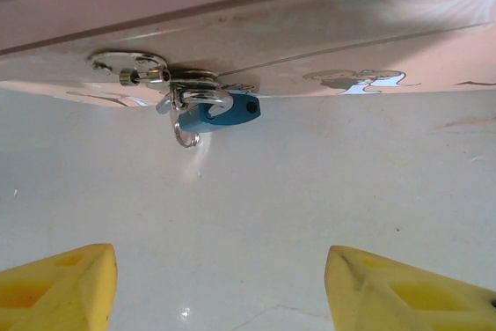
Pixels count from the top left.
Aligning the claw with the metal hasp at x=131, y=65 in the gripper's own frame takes 0.9 in left and 2.0 in up.
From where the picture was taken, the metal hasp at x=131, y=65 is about 3.4 in away.
